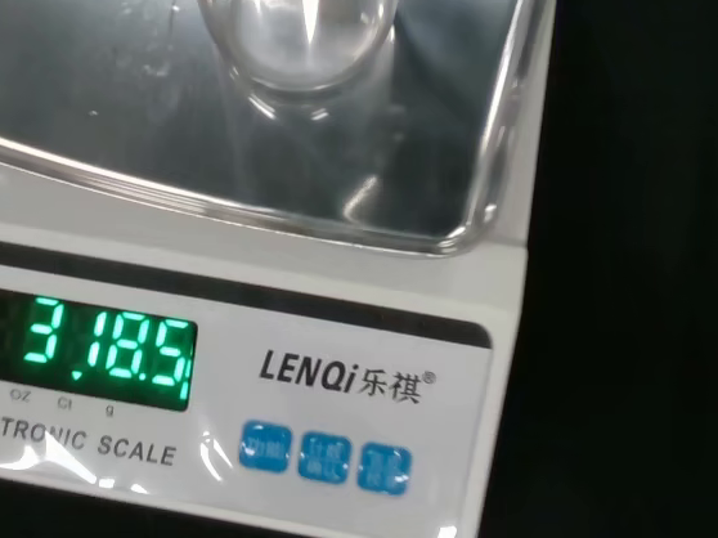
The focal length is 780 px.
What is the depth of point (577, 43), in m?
0.256
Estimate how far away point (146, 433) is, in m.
0.212
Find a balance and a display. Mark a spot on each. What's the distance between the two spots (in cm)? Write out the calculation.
Balance: pixel (234, 152), depth ~ 19.4 cm
Display: pixel (46, 341), depth ~ 21.2 cm
Offset in the image plane ~ 7.2 cm
Depth offset = 21.2 - 19.4 = 1.8 cm
Distance = sqrt(offset in the image plane**2 + depth offset**2) = sqrt(7.2**2 + 1.8**2) = 7.4 cm
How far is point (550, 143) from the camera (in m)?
0.251
